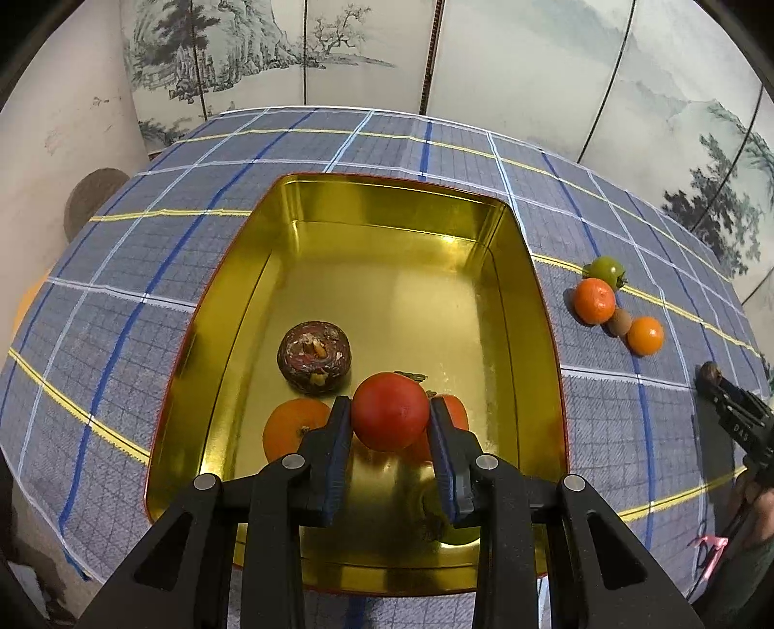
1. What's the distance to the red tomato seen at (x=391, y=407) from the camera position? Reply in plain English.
Close to 9.8cm.
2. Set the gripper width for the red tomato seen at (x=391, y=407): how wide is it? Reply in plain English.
2.8cm
